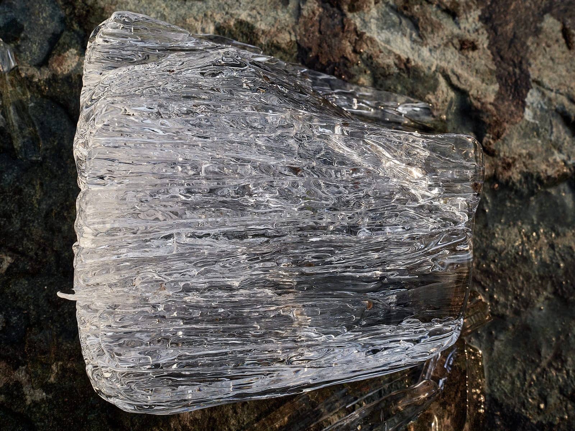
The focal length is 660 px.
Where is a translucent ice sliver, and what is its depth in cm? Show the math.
Position in the image: (256, 225)
Edge pixels: (78, 167), (466, 288)
Size in the image = sqrt((466 - 78)^2 + (288 - 167)^2) = 406 px
True size: about 11.5 cm
Distance from the camera = focal length * true size / size in the image = 660 * 11.5 / 406 = 18.7 cm
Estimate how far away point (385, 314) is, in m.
0.19
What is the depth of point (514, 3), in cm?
22.2
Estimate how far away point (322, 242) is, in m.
0.19
